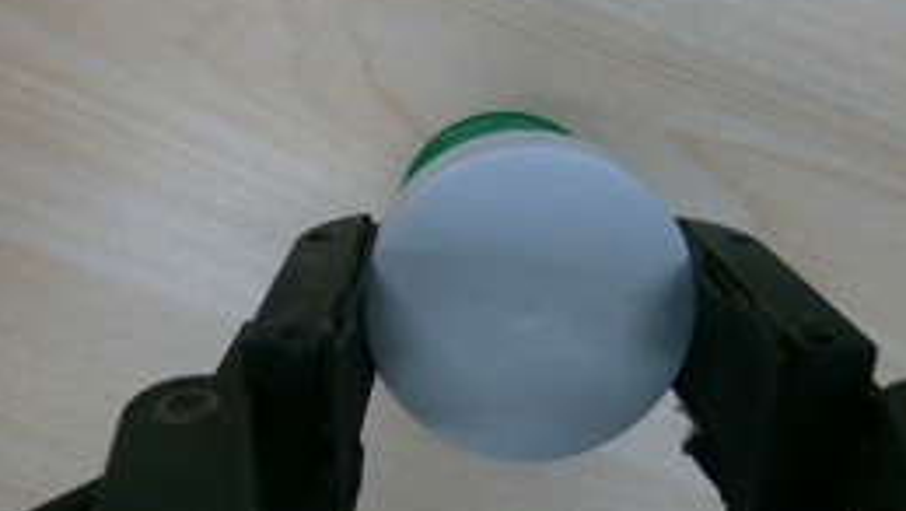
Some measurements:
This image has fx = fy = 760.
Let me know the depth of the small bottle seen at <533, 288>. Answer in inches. About 3.5 in.
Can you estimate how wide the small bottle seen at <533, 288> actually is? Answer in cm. About 3.9 cm.
